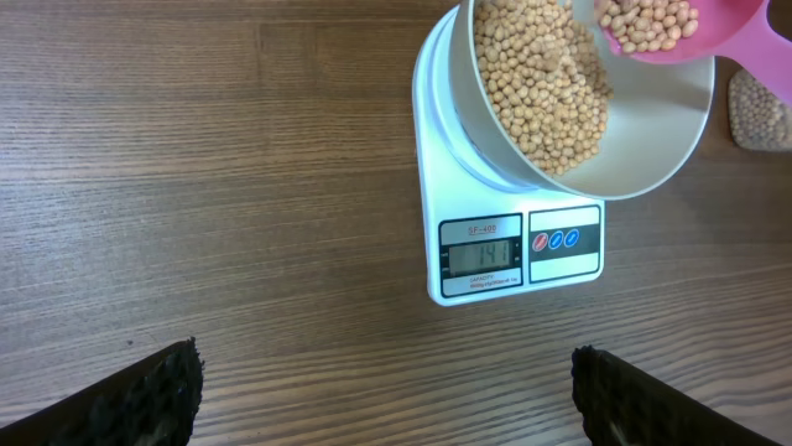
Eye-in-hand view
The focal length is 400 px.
[request] Hey, is the white bowl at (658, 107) within 20 inches of your fingertips right now? Return a boolean.
[reply] True
[request] Along the gripper's pointing direction, how far is the fingertip plane from the pink scoop? Roughly is fine. Say it as you would aloud.
[reply] Five inches
[request] What forward distance along the tool axis separates the fingertips from the white kitchen scale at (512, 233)? Roughly is fine. Say it as you would aloud.
[reply] Seven inches
[request] Please give the horizontal and the vertical move that line up the jaws with the pink scoop. Roughly is fine. Say it as you would aloud.
[reply] Six inches right and three inches up
[request] Should you shift left or right to be lined up with the white kitchen scale?
[reply] Right
